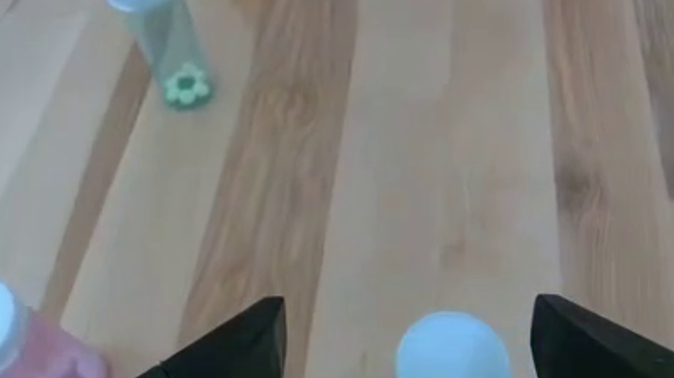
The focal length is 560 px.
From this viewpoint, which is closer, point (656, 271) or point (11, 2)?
point (656, 271)

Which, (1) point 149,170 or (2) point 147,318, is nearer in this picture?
(2) point 147,318

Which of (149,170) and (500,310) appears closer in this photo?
(500,310)

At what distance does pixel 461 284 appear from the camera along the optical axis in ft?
0.65

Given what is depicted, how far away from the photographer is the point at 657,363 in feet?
0.23

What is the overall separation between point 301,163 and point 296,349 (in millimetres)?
78

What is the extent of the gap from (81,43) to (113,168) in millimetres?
80

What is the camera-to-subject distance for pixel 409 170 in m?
0.23

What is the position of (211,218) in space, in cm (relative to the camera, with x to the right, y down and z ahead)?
(-4.9, 1.2, 21.8)

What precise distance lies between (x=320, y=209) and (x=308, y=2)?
0.12m

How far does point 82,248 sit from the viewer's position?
0.703 feet

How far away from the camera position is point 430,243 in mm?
206

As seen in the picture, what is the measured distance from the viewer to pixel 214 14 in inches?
11.03

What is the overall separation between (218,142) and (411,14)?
11.4cm

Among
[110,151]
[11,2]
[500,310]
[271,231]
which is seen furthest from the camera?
[11,2]

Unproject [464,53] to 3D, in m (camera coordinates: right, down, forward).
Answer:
(0.059, -0.062, 0.257)

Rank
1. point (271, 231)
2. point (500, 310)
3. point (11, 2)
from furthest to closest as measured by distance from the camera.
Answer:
point (11, 2)
point (271, 231)
point (500, 310)

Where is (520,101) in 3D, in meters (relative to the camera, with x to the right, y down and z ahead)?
(0.080, -0.038, 0.240)

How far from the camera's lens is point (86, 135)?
24.4 centimetres

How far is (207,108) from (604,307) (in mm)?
180

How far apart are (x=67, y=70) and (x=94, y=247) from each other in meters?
0.10

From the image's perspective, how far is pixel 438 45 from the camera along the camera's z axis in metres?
0.26

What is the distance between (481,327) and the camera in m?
0.13
